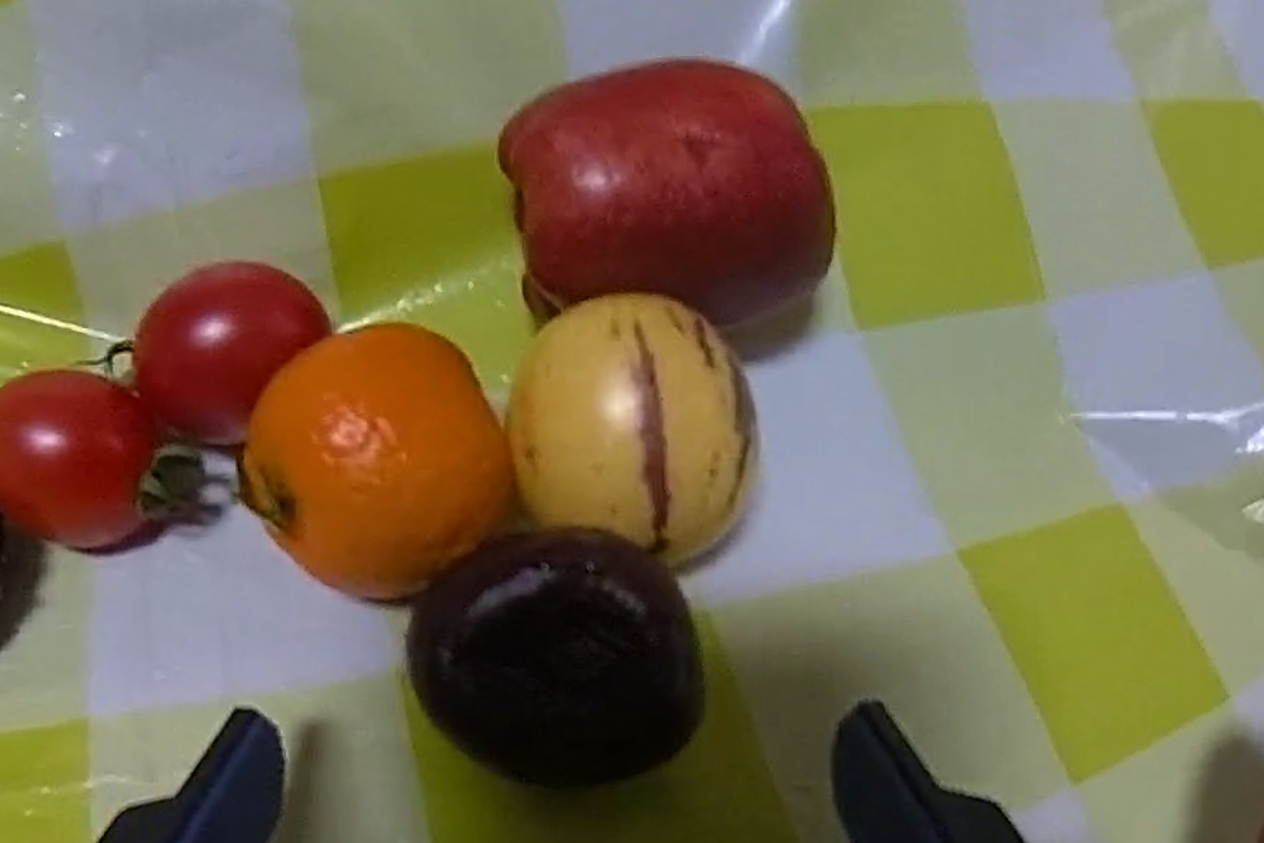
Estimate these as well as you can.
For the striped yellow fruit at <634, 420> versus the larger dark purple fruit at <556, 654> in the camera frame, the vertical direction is up.
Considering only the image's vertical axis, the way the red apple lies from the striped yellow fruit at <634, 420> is up.
